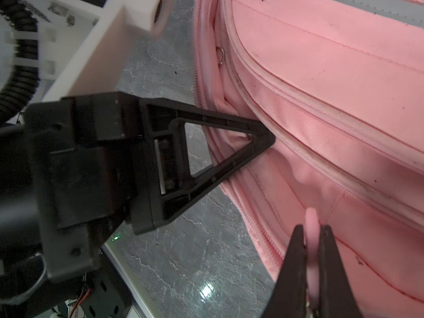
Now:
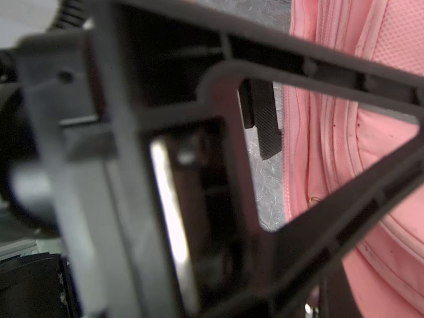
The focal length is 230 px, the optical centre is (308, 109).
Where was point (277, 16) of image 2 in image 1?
hidden
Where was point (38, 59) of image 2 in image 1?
on the gripper
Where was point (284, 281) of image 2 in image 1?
on the gripper
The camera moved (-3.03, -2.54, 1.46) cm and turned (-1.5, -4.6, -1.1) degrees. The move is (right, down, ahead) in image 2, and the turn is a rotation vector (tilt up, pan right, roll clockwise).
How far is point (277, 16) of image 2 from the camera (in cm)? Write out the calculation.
Same point in image 1: hidden, so can't triangulate
Depth ≈ 26.0 cm
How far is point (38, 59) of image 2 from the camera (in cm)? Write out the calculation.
Same point in image 1: it moves with the camera, so can't triangulate
Depth ≈ 4.7 cm
